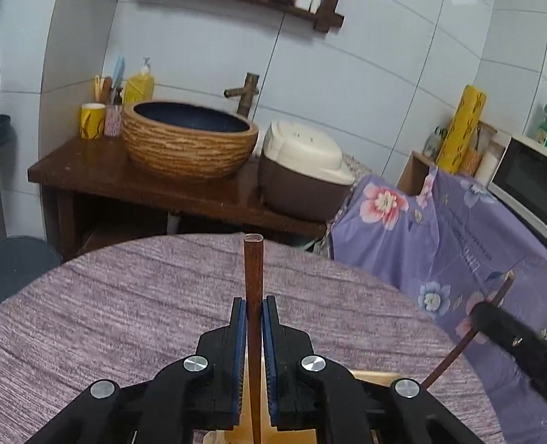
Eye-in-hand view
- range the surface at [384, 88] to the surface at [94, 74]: 106.9 cm.
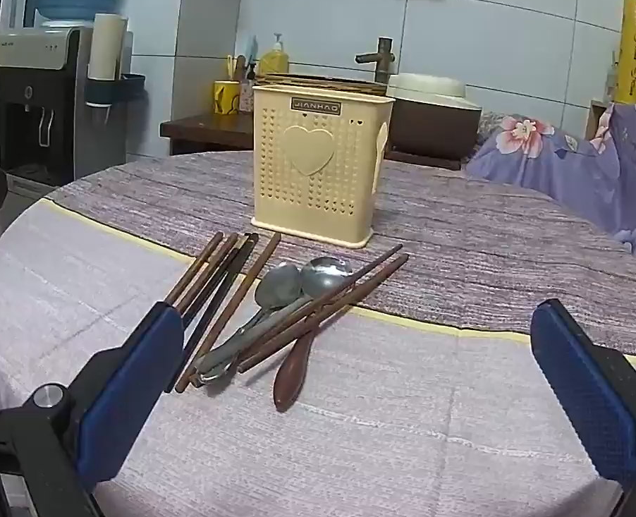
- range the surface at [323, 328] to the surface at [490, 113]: 109.4 cm.
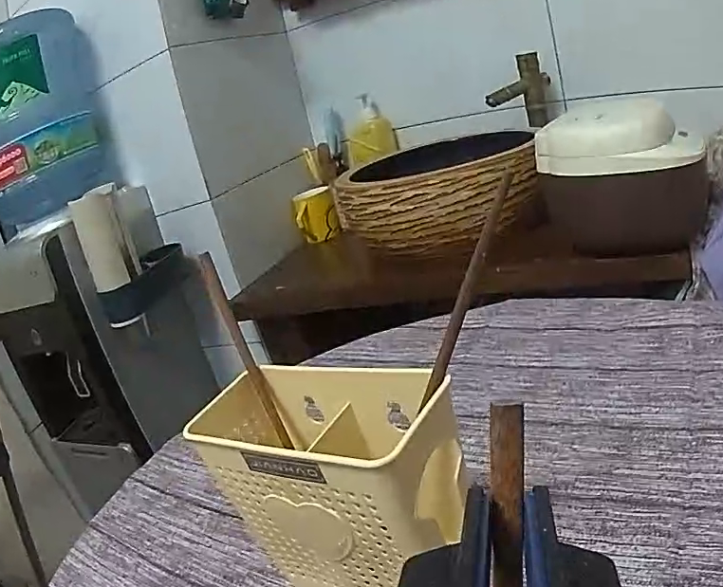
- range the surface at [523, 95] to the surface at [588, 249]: 44.2 cm.
